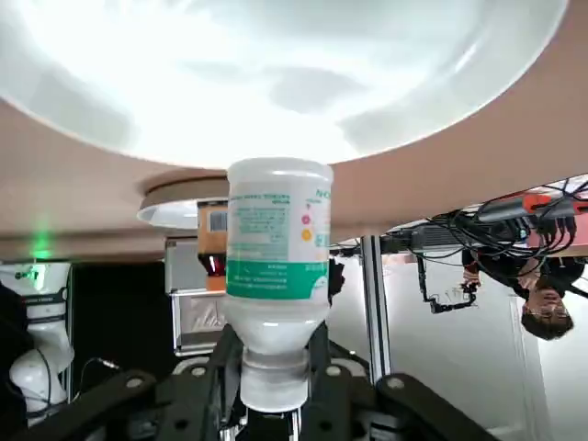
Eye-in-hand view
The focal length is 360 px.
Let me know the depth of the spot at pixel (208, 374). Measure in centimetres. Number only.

10.7

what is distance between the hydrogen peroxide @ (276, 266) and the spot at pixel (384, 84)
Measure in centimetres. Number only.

9.5

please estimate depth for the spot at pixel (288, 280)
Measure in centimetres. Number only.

13.0

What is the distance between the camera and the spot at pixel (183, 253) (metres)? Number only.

0.751

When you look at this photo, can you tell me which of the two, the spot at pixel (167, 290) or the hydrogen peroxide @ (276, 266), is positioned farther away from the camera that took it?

spot at pixel (167, 290)

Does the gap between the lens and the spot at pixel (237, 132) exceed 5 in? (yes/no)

Yes.

